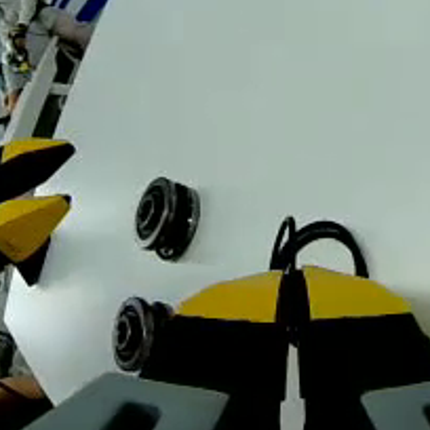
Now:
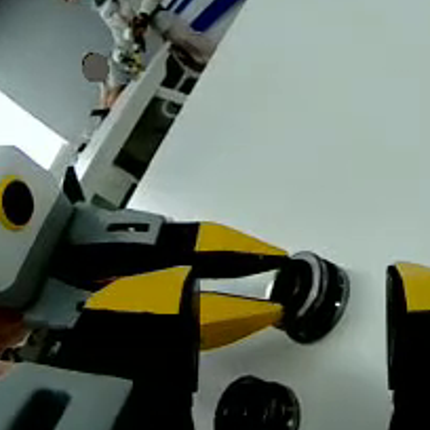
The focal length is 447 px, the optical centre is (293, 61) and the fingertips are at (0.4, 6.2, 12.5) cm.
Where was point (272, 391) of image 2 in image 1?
[149, 306]
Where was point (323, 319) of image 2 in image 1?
[179, 234]
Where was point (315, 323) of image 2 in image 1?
[172, 237]
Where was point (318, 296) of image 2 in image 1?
[169, 212]
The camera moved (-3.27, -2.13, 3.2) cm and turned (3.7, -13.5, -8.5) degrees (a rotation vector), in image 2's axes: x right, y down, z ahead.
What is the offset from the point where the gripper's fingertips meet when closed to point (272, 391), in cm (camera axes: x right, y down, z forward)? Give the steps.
In image 1: (149, 306)
Lens distortion: too large to triangulate
Depth by eye ≈ 15.5 cm
Right of the camera ≈ -0.9 cm
Down from the camera ≈ 14.3 cm
From the fingertips = (right, down, depth) - fingertips = (-0.9, 14.3, 15.5) - (0.4, 6.2, 12.5) = (-1.3, 8.1, 3.0) cm
Would the fingertips close on that exact spot? no
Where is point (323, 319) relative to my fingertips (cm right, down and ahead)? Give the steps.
In image 1: (179, 234)
Lens distortion: too large to triangulate
Depth by eye ≈ 17.6 cm
Right of the camera ≈ 1.3 cm
Down from the camera ≈ 11.5 cm
From the fingertips = (right, down, depth) - fingertips = (1.3, 11.5, 17.6) - (0.4, 6.2, 12.5) = (0.9, 5.3, 5.1) cm
Would the fingertips close on that exact spot? no
